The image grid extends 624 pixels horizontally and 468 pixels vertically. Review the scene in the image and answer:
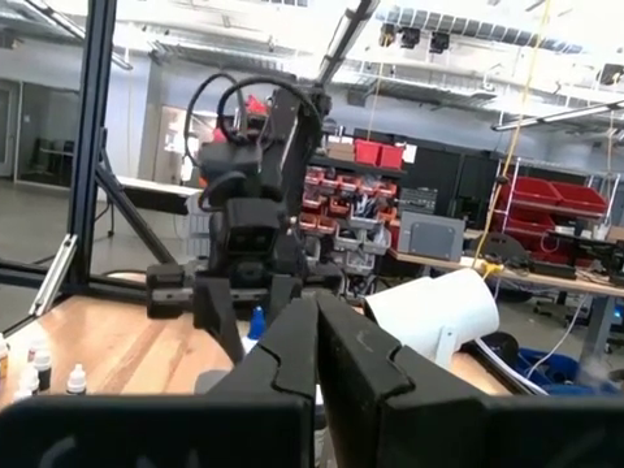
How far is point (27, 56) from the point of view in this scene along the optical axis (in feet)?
14.086

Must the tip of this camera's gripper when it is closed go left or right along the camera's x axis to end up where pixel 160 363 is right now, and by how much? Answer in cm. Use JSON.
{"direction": "left", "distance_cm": 20.0}

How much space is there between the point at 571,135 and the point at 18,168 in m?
6.247

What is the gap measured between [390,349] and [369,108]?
4.971 meters

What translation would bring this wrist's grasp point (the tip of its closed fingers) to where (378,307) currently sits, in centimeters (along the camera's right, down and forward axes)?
(8.5, 7.6, 44.6)

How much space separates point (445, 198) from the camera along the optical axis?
467.5 cm

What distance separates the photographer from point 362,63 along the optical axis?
4581 mm

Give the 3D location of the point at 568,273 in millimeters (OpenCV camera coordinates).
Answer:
(1535, 240, 2666)

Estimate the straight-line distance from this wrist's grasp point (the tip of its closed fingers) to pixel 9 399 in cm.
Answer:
44.7

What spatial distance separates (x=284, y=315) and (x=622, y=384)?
10.355 ft

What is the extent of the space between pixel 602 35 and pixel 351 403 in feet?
15.773

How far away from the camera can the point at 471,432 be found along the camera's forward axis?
0.128 ft

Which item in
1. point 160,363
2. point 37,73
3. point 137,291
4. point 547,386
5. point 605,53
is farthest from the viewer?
point 37,73

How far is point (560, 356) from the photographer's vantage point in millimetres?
2771

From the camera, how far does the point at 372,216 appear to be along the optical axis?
233.3 centimetres

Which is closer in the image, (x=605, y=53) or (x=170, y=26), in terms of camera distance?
(x=605, y=53)

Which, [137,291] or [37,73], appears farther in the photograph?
[37,73]

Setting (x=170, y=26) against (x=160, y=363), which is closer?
(x=160, y=363)

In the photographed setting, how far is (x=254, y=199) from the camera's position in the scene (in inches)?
14.97

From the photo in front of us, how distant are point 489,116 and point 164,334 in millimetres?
5068

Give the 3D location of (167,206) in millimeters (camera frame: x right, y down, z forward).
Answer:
(-1451, -278, 4089)

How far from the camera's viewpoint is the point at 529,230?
13.911 feet

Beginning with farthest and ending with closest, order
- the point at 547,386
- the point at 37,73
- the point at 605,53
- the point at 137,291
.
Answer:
the point at 37,73 → the point at 605,53 → the point at 547,386 → the point at 137,291

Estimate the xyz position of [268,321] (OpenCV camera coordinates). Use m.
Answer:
(-0.038, 0.076, 0.360)

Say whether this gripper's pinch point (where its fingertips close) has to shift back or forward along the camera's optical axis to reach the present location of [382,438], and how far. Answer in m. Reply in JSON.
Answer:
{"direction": "back", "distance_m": 0.050}

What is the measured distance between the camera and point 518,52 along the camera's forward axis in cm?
446.2

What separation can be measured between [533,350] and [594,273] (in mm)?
664
